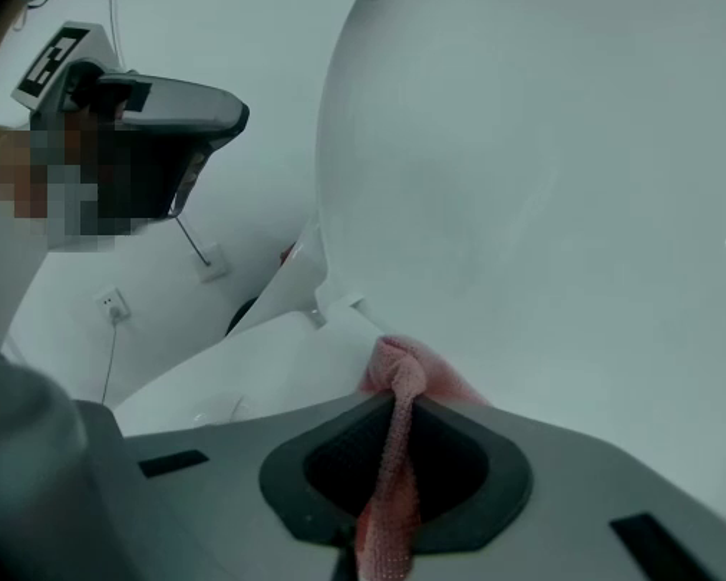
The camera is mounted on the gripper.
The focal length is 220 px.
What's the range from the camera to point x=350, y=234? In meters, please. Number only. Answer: 0.183
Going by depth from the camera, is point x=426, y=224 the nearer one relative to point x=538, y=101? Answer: No.
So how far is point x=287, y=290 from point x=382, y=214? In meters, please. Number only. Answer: 0.138
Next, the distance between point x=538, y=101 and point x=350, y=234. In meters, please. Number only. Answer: 0.156
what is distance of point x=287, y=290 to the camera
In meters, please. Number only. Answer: 0.234
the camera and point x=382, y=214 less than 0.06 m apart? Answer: No.
